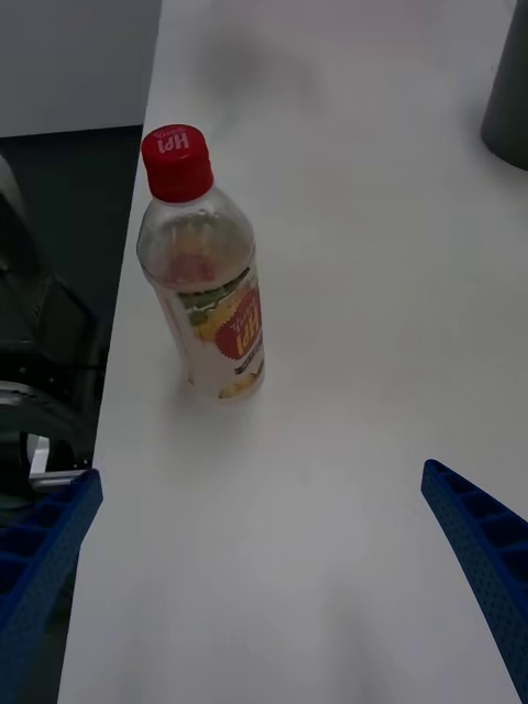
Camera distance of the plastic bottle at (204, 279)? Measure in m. From where the picture was taken, the plastic bottle at (204, 279) is about 0.231 meters away.
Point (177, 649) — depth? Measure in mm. The distance between the lens and point (177, 649) is 264 millimeters.
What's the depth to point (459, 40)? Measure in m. Seen from the camera, point (459, 40) lies at a depth of 0.651 meters.
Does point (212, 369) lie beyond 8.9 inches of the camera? Yes
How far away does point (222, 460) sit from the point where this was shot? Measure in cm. Looking through the camera, point (222, 460) is about 32.7 centimeters away.
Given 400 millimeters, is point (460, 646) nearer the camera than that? Yes
